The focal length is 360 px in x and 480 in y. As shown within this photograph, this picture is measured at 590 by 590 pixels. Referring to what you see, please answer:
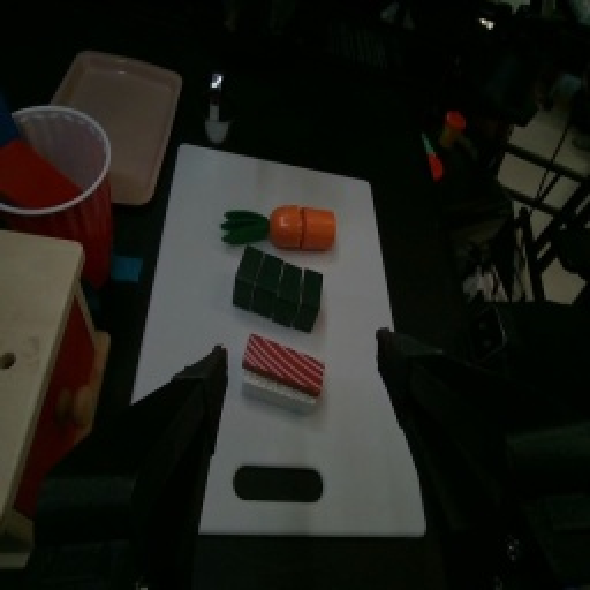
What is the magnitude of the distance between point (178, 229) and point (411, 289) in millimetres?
276

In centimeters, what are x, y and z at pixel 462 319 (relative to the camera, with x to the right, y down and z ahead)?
(19.9, 1.9, 43.1)

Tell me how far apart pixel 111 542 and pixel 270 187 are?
16.20 inches

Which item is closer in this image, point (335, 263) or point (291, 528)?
point (291, 528)

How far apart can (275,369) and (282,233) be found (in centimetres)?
13.5

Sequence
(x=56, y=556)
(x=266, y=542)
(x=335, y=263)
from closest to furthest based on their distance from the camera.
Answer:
(x=56, y=556), (x=266, y=542), (x=335, y=263)

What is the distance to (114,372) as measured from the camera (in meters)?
0.32

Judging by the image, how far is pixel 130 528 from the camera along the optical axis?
0.225 ft

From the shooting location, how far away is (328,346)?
378mm

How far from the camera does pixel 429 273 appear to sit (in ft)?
1.48

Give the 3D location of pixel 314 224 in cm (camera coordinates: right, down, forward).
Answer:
(2.1, -6.2, 40.9)

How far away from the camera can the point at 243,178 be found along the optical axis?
45.2cm

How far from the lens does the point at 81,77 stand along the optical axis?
1.544 ft

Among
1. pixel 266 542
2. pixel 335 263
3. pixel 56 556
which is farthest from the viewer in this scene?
pixel 335 263

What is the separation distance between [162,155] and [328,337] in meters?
0.26

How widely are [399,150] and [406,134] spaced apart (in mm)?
38

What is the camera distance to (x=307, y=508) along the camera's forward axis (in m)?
0.31

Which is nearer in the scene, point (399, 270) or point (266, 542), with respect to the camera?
point (266, 542)

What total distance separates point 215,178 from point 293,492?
0.29 meters

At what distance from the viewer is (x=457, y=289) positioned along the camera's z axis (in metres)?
0.45

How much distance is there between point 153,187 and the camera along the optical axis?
41.5cm

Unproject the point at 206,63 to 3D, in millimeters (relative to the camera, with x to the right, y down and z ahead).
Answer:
(-134, -263, 536)

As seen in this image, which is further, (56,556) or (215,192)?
(215,192)
